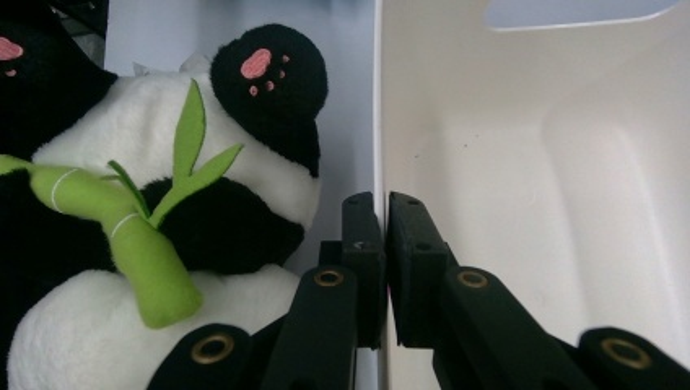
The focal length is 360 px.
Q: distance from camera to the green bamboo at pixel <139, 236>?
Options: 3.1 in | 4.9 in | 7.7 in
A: 4.9 in
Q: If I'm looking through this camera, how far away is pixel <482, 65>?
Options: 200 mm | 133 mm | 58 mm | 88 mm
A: 200 mm
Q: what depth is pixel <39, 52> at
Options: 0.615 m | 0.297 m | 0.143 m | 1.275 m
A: 0.143 m
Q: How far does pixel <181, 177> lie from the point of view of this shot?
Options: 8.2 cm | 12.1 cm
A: 12.1 cm
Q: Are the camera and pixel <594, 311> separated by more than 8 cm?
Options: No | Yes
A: Yes
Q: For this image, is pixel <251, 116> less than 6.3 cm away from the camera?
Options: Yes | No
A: No
